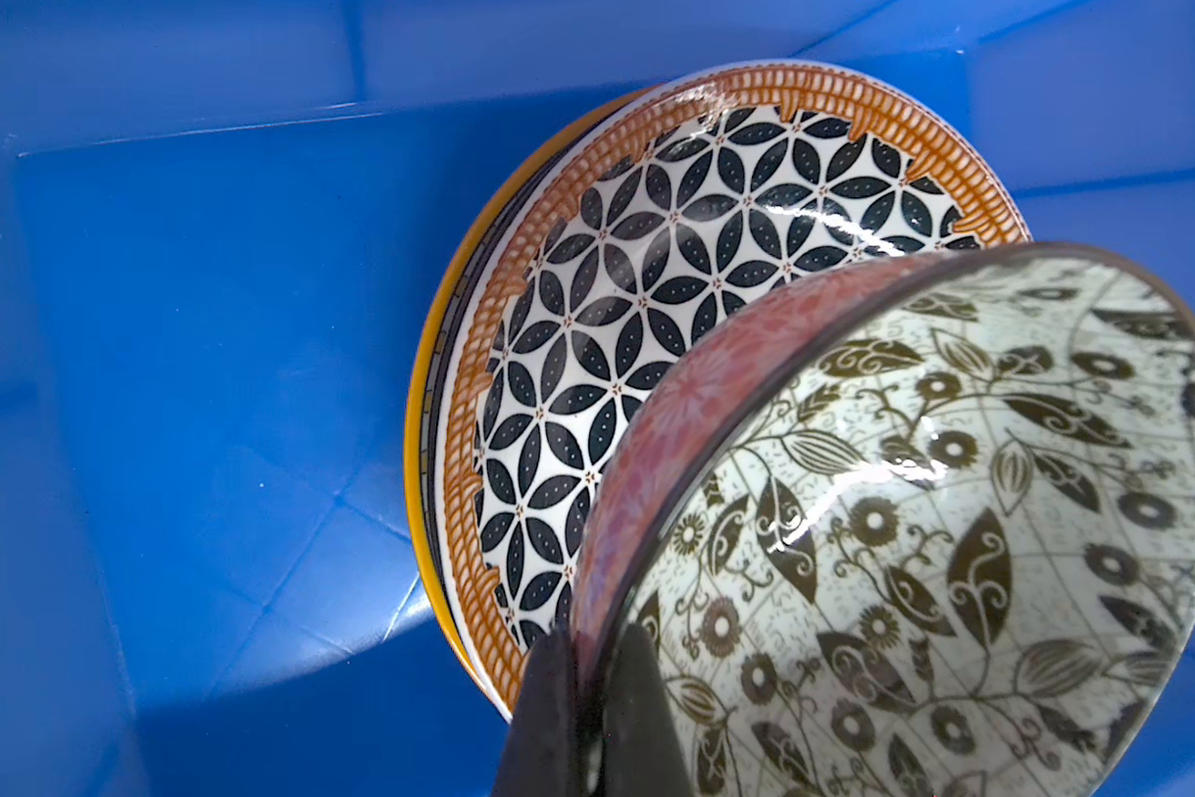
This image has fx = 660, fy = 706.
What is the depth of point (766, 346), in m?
0.088
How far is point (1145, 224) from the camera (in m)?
0.229
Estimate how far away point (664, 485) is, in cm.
8.2
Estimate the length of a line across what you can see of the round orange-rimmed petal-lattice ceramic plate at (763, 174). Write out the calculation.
Actual span ≈ 18.0 cm
Edges: (413, 533), (896, 91)
Apparent span = √((896 - 413)² + (533 - 91)²) = 655 px
